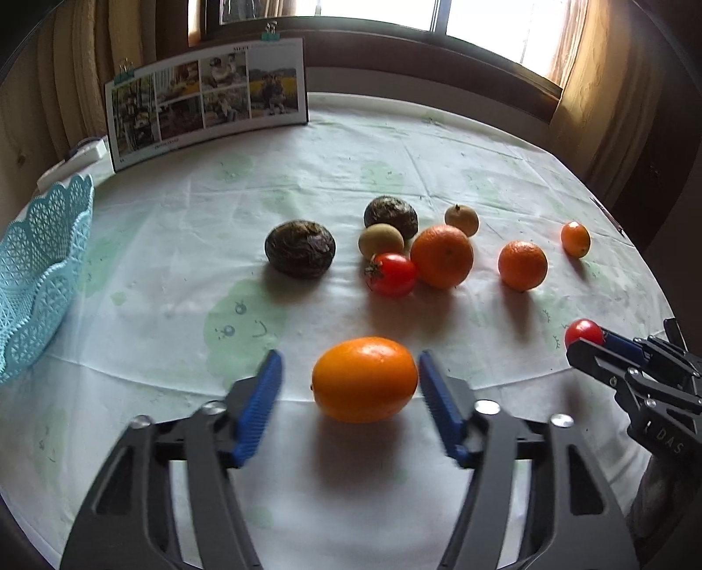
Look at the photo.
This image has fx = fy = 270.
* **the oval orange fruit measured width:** 4cm
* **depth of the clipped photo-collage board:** 26cm
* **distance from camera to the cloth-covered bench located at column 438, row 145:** 33cm
